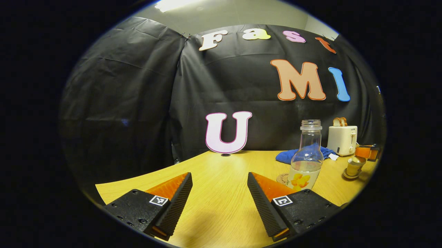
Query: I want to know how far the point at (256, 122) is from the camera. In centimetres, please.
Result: 71.1cm
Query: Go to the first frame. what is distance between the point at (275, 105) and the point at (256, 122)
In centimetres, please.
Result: 17.9cm
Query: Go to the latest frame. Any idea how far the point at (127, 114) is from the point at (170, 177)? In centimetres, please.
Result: 51.4cm
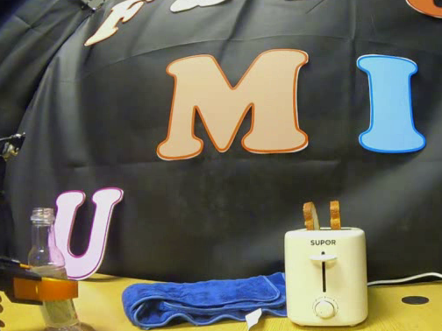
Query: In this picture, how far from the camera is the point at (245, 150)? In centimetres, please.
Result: 70.4cm
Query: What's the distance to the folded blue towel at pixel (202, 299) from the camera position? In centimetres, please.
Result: 48.8cm
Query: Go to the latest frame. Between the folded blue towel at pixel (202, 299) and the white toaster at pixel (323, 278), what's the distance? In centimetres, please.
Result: 25.2cm
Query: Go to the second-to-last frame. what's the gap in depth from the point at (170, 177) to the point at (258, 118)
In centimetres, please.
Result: 37.7cm
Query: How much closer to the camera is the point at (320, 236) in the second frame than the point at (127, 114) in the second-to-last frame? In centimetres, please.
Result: 11.1cm
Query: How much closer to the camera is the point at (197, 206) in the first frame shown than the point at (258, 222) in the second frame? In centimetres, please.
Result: 51.0cm
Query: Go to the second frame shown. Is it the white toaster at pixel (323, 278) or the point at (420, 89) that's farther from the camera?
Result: The point at (420, 89)
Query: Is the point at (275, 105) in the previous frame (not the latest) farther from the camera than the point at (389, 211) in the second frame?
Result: Yes
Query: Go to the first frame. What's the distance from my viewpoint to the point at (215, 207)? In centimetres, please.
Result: 18.3cm
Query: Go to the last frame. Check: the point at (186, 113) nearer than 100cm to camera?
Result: Yes
